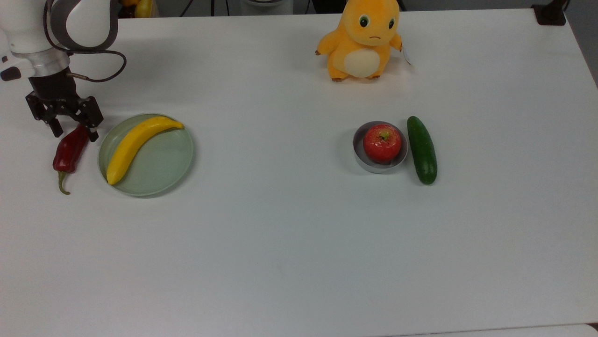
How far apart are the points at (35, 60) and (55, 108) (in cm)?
13.4
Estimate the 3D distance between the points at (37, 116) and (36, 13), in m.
0.252
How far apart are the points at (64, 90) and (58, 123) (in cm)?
13.2
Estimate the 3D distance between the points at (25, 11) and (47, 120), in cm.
25.6
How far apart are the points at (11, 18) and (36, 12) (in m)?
0.037
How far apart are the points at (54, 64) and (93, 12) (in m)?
0.162
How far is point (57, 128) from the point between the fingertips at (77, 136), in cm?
4.3
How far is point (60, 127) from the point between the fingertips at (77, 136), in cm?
4.3
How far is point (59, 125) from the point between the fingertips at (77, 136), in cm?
4.5
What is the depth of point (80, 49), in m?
0.705
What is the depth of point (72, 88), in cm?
82.3
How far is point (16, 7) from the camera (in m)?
0.681
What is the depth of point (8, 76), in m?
0.741
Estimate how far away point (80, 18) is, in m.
0.664
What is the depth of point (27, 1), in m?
0.687
